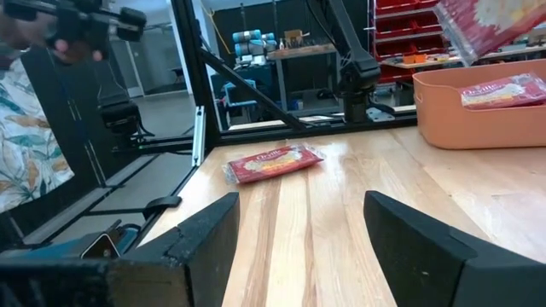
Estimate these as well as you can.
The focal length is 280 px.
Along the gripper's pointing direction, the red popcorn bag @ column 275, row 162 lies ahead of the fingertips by 37.3 cm.
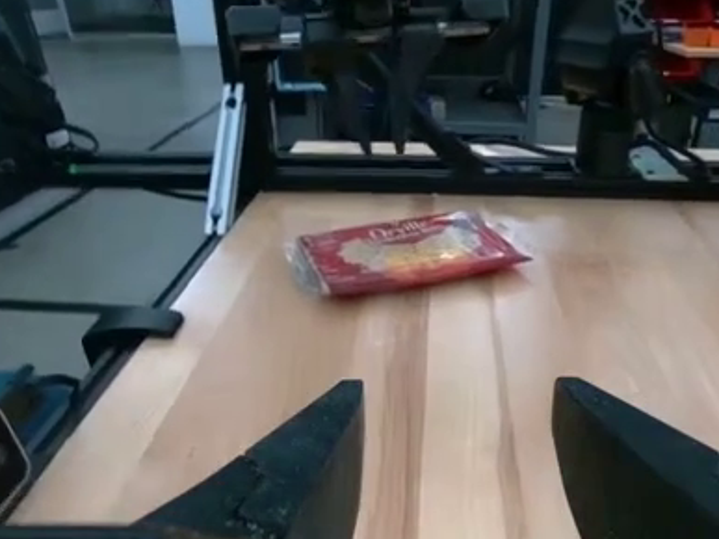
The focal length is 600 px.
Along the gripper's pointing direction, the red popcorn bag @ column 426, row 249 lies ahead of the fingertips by 34.6 cm.
